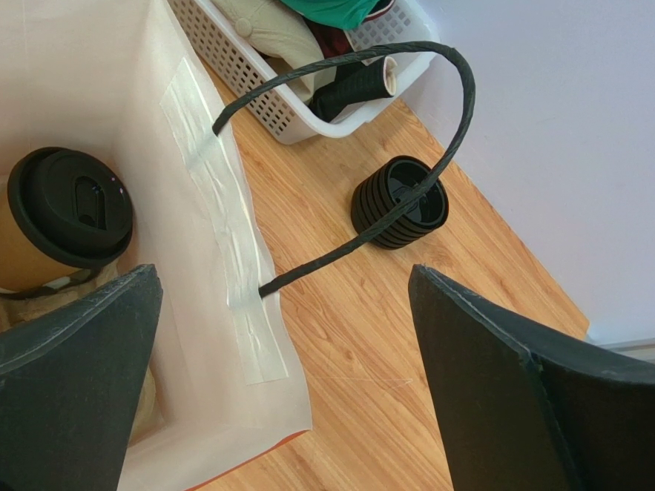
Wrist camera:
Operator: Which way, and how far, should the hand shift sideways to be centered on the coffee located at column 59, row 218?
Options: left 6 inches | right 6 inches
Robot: left 6 inches
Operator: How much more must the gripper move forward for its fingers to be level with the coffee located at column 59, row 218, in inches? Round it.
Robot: 4 inches
